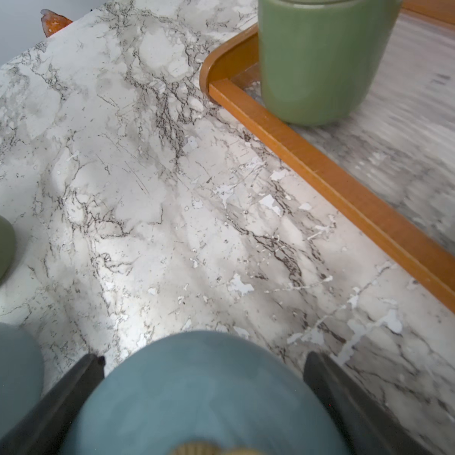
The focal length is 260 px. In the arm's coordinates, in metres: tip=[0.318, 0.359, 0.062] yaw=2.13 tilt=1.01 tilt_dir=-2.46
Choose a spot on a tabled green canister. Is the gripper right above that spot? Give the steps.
Tabled green canister: pixel (323, 40)
Spot straight below the gripper: (226, 378)
Error right in the image: about 0.065 m
Error up in the image: about 0.135 m
Image right, in the arm's axes = (cos(yaw), sin(yaw)) = (cos(2.13), sin(2.13)) = (-0.531, 0.848)
Image up, in the arm's axes = (-sin(yaw), cos(yaw)) = (-0.848, -0.531)
Move = error right * image right + error up * image up = 0.065 * (-0.531, 0.848) + 0.135 * (-0.848, -0.531) = (-0.149, -0.017) m
Target = tip + move = (0.318, 0.359) + (-0.149, -0.017) = (0.169, 0.342) m
Length of the move = sqrt((-0.149)^2 + (-0.017)^2) = 0.150 m
Lined up (within 0.02 m)? 0.150 >= 0.02, so no
